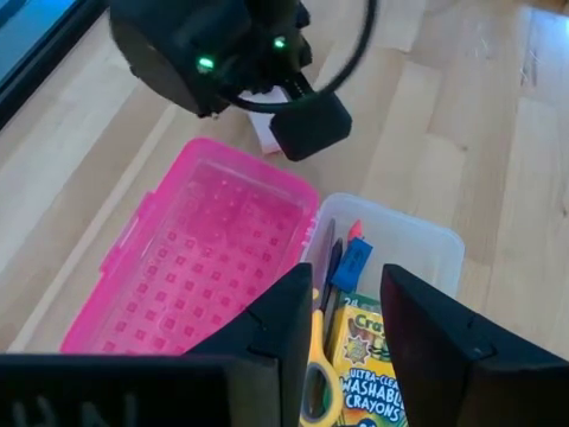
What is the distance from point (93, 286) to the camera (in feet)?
1.155

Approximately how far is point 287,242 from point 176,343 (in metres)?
0.128

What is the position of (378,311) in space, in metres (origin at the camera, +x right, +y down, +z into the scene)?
(0.076, 0.078, 0.302)

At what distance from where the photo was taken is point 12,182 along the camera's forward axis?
1.311 ft

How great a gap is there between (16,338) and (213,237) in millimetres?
182

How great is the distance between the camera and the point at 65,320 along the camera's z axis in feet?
1.115

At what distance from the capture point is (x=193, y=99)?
0.800 ft

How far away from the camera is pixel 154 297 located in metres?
0.332

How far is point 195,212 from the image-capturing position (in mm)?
363

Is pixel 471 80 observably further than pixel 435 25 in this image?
No

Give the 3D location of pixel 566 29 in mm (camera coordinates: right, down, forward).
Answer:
(380, -249, 488)

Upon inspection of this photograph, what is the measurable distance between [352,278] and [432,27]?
0.364 m

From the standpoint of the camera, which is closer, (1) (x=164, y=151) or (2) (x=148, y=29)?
(2) (x=148, y=29)

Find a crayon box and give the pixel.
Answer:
[369, 368]

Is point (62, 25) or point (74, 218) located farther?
point (62, 25)

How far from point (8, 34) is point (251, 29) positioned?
37.2 centimetres

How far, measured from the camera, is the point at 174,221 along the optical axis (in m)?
0.356

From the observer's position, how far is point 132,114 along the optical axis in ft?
1.424
